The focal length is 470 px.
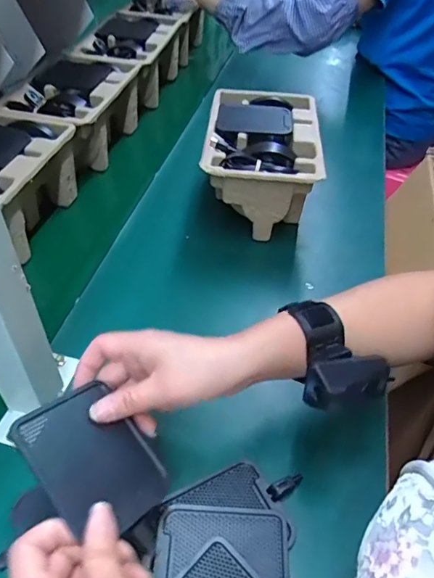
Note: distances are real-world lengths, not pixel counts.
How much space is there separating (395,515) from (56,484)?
0.206 metres

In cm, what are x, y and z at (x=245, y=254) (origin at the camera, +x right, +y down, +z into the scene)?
(3.8, -4.5, 62.2)

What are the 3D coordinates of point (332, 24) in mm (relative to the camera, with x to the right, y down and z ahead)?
(219, -504, 897)

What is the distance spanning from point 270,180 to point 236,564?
38.6 centimetres

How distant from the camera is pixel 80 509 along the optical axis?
305mm

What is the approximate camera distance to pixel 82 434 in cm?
33.4

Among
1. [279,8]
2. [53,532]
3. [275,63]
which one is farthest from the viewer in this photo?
[275,63]

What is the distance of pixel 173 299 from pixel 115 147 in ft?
1.138

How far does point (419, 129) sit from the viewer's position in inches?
42.73

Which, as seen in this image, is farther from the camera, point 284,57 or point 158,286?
point 284,57

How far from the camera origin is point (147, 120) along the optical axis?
90.0 cm

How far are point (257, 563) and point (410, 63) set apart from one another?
3.254 feet

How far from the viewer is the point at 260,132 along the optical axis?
60.9 centimetres

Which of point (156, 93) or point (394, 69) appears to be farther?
point (394, 69)

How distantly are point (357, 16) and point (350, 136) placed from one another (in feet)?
1.018

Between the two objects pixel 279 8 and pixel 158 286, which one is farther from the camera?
pixel 279 8

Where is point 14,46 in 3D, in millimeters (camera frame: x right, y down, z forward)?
(-289, -347, 682)

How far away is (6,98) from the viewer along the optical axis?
67.6 cm

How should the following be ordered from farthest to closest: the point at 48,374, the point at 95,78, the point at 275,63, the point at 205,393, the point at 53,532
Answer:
the point at 275,63, the point at 95,78, the point at 48,374, the point at 205,393, the point at 53,532

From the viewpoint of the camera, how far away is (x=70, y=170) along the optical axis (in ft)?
2.152

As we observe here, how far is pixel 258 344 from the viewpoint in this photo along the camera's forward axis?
34.2 cm

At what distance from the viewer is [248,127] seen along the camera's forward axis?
61.3 cm

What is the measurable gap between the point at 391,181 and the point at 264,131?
0.675 metres
